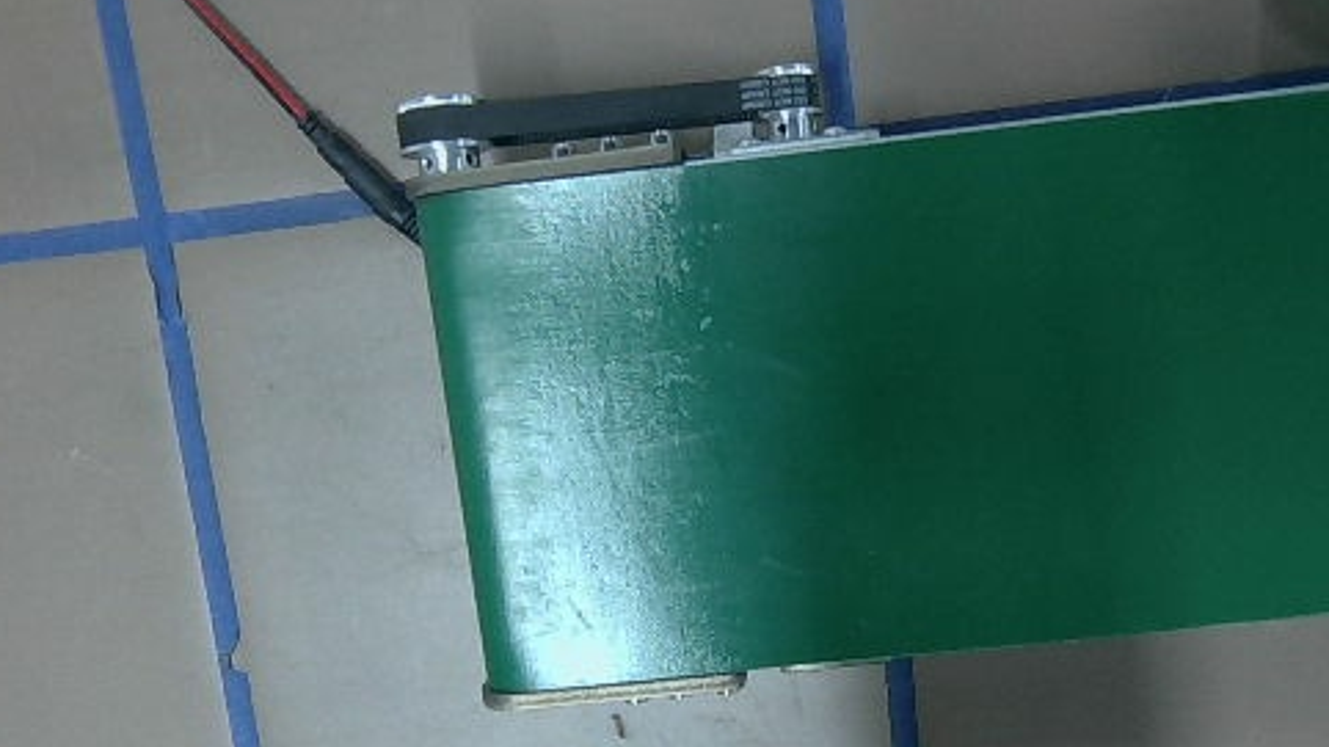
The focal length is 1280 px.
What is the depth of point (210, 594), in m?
0.461
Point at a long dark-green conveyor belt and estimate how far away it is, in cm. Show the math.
Position in the image: (1225, 359)
Edges: (1006, 127), (1064, 636)
Span in pixels = sqrt((1064 - 1006)**2 + (636 - 127)**2) = 512 px
Real span ~ 14.6 cm
Depth = focal length * real span / span in pixels = 1280 * 14.6 / 512 = 36.5 cm
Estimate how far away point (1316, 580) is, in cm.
36.9
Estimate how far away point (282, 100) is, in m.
0.431
